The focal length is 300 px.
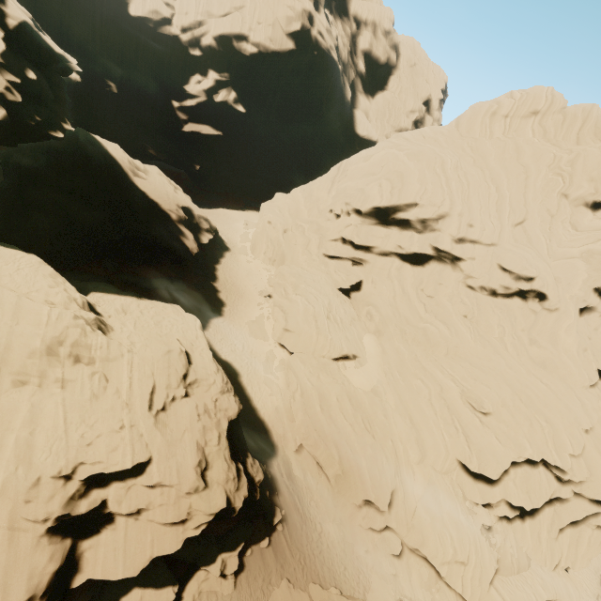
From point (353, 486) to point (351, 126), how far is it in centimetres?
8147

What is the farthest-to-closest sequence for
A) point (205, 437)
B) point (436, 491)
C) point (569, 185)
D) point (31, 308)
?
point (569, 185)
point (436, 491)
point (205, 437)
point (31, 308)

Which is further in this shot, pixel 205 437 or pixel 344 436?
pixel 344 436

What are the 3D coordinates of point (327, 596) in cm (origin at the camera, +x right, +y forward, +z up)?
(151, 1697, -1673)

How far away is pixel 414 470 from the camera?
2564 centimetres

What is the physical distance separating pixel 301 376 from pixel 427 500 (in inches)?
561

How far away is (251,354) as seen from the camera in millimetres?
30141

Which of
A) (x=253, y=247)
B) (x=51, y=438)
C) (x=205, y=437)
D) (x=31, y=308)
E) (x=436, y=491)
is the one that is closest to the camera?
(x=51, y=438)

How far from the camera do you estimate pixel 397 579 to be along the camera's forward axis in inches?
911

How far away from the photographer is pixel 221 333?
30531 mm

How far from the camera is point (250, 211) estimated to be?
222ft

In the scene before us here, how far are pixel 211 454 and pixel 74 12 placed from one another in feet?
202

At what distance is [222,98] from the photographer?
55062 millimetres

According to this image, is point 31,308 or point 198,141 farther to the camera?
point 198,141

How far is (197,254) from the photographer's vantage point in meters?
37.3

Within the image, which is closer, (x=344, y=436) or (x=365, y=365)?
(x=344, y=436)

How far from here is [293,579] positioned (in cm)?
1889

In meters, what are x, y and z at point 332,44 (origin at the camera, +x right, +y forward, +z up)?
(6.62, 61.44, 52.32)

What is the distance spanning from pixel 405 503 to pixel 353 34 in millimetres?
101785

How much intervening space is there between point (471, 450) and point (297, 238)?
101ft

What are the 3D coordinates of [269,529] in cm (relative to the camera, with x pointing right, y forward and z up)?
(-209, 1995, -1518)

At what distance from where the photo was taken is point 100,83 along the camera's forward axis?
44.4 m

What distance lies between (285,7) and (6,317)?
214ft
